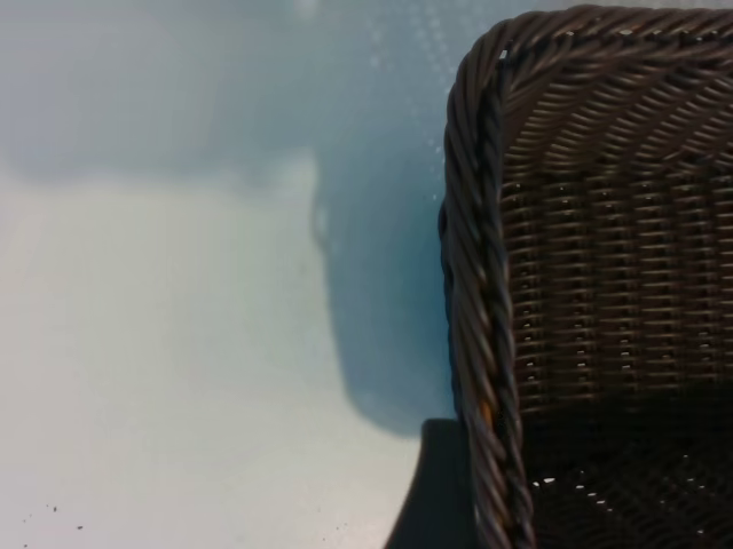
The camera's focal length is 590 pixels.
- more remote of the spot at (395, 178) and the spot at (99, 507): The spot at (395, 178)
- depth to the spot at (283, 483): 29.9 centimeters
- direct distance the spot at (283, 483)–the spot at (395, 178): 16.9 centimeters
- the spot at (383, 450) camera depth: 31.4 centimeters
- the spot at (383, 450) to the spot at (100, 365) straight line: 14.7 centimeters
